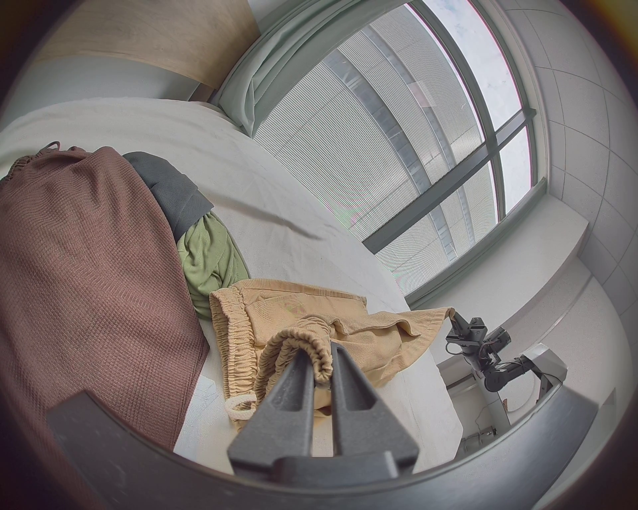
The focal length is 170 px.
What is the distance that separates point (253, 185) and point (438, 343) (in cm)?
207.2

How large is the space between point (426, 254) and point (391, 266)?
14.58 inches

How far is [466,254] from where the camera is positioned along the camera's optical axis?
1.459 m

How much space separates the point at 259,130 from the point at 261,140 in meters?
0.067

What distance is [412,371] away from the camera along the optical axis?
0.505 m

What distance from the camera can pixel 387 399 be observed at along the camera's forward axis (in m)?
0.298

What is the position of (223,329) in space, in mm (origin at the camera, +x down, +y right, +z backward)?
(73, -95, -150)

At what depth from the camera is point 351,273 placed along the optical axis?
0.635 meters

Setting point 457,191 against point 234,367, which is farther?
point 457,191

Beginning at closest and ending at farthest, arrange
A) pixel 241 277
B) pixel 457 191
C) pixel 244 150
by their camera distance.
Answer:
1. pixel 241 277
2. pixel 244 150
3. pixel 457 191

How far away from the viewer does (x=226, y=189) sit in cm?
32.9

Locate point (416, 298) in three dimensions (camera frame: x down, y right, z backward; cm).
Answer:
(48.3, 110.8, -174.9)

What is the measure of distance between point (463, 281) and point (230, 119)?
2.452 m

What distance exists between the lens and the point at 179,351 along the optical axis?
111mm

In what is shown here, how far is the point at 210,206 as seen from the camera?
228mm

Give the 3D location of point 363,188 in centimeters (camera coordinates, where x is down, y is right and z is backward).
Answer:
(-48.6, 31.7, -115.9)

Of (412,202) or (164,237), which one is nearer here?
(164,237)

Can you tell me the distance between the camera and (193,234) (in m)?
0.168

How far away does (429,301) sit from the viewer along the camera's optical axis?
173.3cm

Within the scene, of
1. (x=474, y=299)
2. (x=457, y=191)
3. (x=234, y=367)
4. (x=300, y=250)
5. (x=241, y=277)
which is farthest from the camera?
(x=474, y=299)

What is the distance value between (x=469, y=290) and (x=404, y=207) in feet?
3.977

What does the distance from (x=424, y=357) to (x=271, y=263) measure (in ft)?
3.010

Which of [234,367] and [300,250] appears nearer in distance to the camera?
[234,367]
